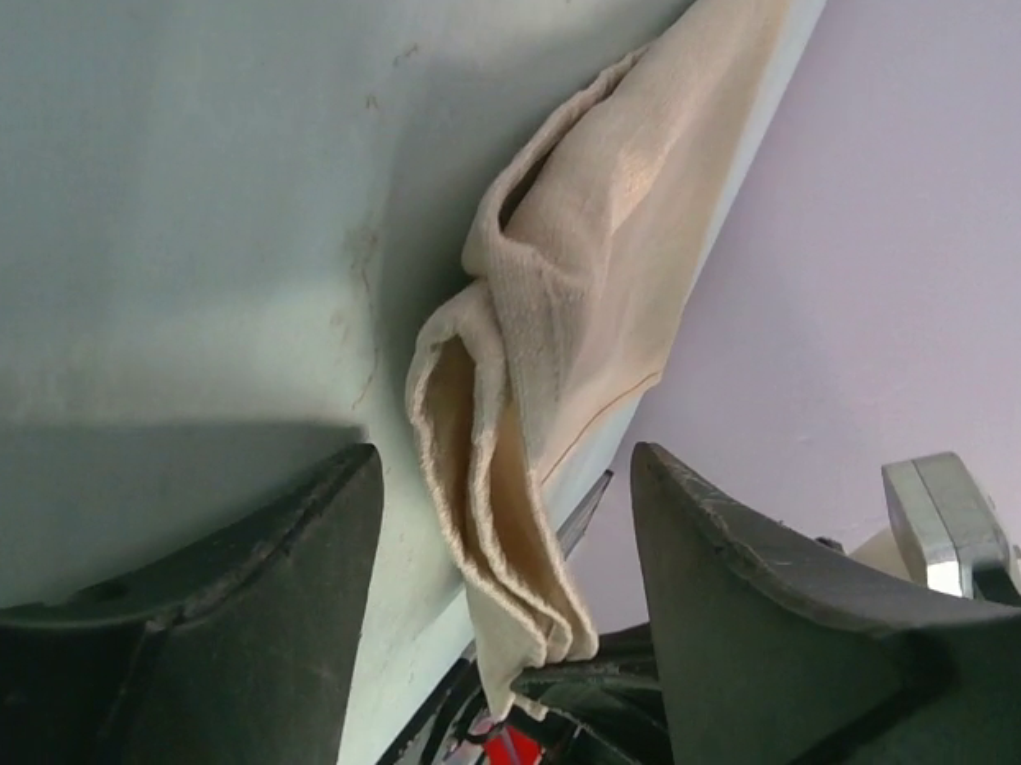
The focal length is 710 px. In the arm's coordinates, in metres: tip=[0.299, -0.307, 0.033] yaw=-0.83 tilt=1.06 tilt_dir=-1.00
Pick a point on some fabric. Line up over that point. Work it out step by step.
Fabric: pixel (542, 347)
Where the gripper would land: (455, 437)
Error right in the image ≈ 0.014 m
Error up in the image ≈ 0.026 m
Image right, in the arm's axes = (cos(yaw), sin(yaw)) = (cos(-0.83), sin(-0.83)) = (0.675, -0.738)
Image up, in the arm's axes = (-sin(yaw), cos(yaw)) = (0.738, 0.675)
Move = error right × image right + error up × image up = 0.014 × (0.675, -0.738) + 0.026 × (0.738, 0.675) = (0.029, 0.007) m
New position = tip + move = (0.299, -0.307) + (0.029, 0.007) = (0.328, -0.300) m
Length of the move = √(0.029² + 0.007²) = 0.030 m
Lined up before the move (within 0.02 m)? 0.030 ≥ 0.02, so no
